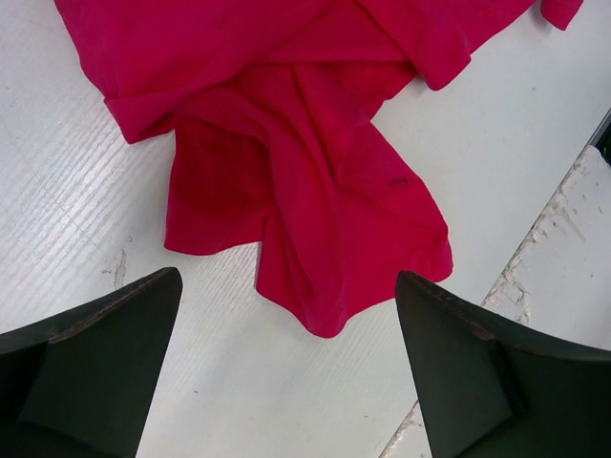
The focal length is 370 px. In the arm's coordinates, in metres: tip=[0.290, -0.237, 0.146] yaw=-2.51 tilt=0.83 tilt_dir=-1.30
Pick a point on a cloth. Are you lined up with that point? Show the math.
Cloth: pixel (270, 88)
Where the gripper would land if lowered straight down: (231, 240)
Error right in the picture ≈ 0.018 m
Error up in the picture ≈ 0.094 m
Picture right, in the arm's axes = (cos(yaw), sin(yaw)) = (cos(-2.51), sin(-2.51)) = (-0.807, -0.590)
Picture up, in the arm's axes = (-sin(yaw), cos(yaw)) = (0.590, -0.807)
Move = error right × picture right + error up × picture up = 0.018 × (-0.807, -0.590) + 0.094 × (0.590, -0.807) = (0.041, -0.086) m
Goal = tip + move = (0.290, -0.237) + (0.041, -0.086) = (0.331, -0.323) m
Length of the move = √(0.041² + (-0.086)²) = 0.095 m
Lined up (within 0.02 m)? 0.095 ≥ 0.02, so no
